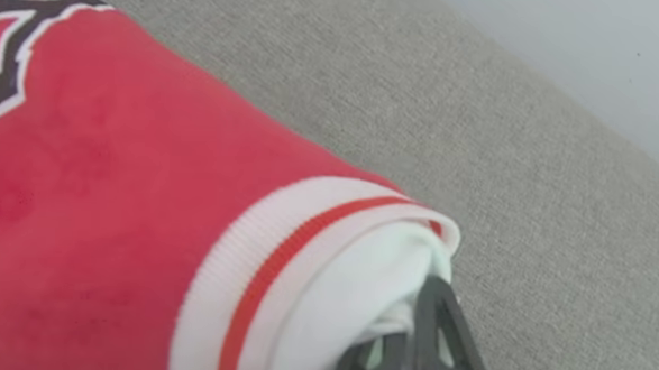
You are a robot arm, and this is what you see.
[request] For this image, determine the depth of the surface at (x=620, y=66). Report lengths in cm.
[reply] 45.2
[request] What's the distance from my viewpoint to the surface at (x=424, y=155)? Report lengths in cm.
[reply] 28.8
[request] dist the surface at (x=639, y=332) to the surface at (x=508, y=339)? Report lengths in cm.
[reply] 8.8
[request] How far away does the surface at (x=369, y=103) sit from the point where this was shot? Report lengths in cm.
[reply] 29.3
